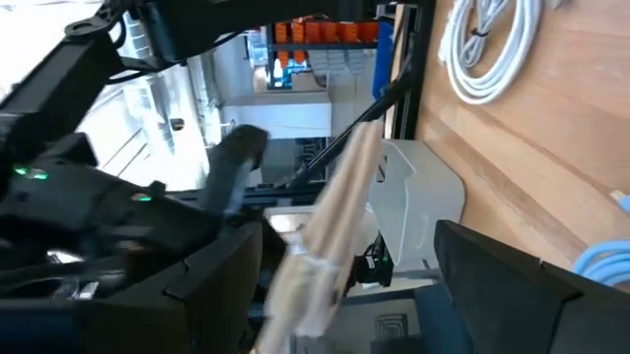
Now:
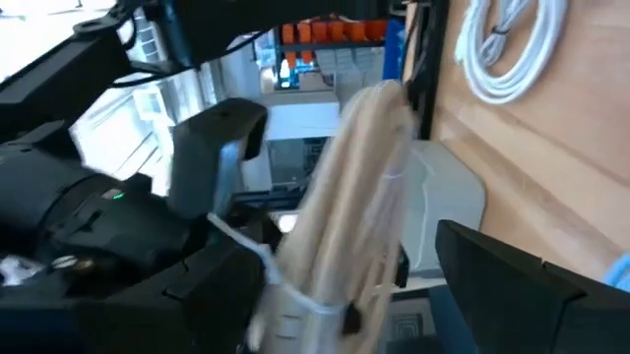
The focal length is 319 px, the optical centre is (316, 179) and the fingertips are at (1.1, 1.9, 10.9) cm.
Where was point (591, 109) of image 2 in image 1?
[562, 110]
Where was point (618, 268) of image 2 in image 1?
[582, 262]
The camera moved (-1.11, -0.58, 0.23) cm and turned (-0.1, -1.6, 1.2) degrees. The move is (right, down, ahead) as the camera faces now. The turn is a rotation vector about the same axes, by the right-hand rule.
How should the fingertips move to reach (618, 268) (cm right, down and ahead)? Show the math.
In image 1: (582, 262)
Lens distortion: small
Corrected for the turn = (582, 262) rotated by (0.1, 1.6, -1.2) degrees = (599, 258)
Shift in x = 599 - 618 = -19 px
Pixels from centre = 599 - 316 = 283 px
Depth = (focal length * move right - pixels from centre * move ahead) / shift = (319 * (-1.11) - 283 * 0.23) / (-19) = (-354.09 - 65.09) / (-19) = -419.18 / (-19) = 22.1 cm
Right of the camera ~ 21.3 cm
Down from the camera ~ 6.3 cm
From the fingertips = (right, down, depth) - fingertips = (21.3, 6.3, 22.1) - (1.1, 1.9, 10.9) = (20.2, 4.4, 11.2) cm
Is that point where the fingertips would close? no
